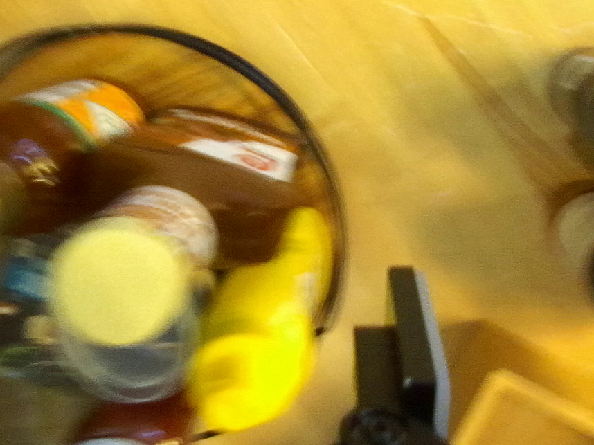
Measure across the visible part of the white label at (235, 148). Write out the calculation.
True size ≈ 4.3 cm
Opposite edges: (203, 138), (294, 169)
Apparent size = √((294 − 203)² + (169 − 138)²) = 96 px
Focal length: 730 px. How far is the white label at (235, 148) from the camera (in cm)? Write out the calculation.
Depth = focal length × true size ÷ apparent size = 730 × 4.3 ÷ 96 = 32.7 cm
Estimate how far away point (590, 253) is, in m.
0.34
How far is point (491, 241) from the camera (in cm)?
42.9
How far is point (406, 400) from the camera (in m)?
0.11
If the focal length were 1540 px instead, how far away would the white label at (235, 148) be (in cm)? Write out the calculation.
Depth = focal length × true size ÷ apparent size = 1540 × 4.3 ÷ 96 = 69.0 cm
